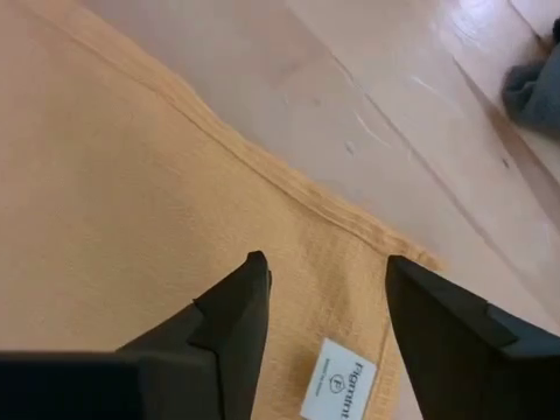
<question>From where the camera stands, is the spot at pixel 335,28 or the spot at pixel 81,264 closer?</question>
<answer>That's the spot at pixel 81,264.</answer>
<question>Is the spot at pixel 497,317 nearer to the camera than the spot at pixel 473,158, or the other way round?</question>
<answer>The spot at pixel 497,317 is nearer the lens.</answer>
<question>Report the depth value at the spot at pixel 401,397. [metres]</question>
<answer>Roughly 0.155 metres from the viewpoint.</answer>
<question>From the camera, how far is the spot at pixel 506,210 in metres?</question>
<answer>Approximately 0.170 metres.</answer>
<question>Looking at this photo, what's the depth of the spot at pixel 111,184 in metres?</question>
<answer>Depth: 0.152 metres.</answer>
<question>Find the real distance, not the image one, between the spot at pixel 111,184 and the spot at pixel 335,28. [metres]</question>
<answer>Close to 0.117 metres.</answer>
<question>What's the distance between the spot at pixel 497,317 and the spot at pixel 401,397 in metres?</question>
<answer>It comes to 0.107 metres.</answer>
